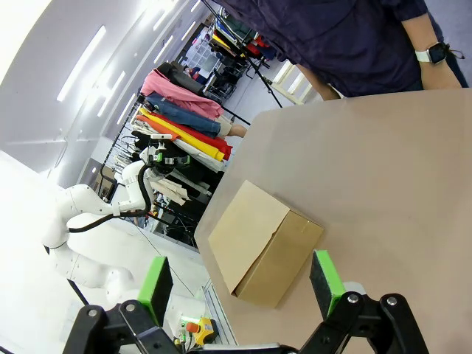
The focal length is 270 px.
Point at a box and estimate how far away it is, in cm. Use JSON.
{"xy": [262, 251], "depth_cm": 43.3}
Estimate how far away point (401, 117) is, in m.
0.39
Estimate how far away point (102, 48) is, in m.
3.21
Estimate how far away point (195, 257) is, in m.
2.23
